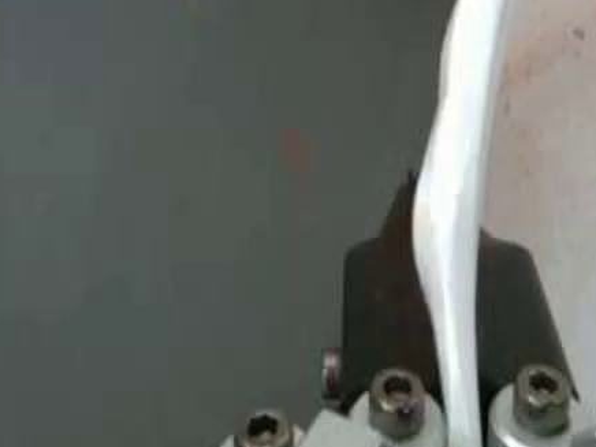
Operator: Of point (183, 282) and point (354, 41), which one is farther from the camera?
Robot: Point (354, 41)
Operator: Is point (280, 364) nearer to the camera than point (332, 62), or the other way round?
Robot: Point (280, 364)
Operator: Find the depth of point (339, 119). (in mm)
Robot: 263 millimetres
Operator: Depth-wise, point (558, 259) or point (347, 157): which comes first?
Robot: Point (558, 259)
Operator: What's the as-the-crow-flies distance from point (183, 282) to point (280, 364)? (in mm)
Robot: 38 millimetres
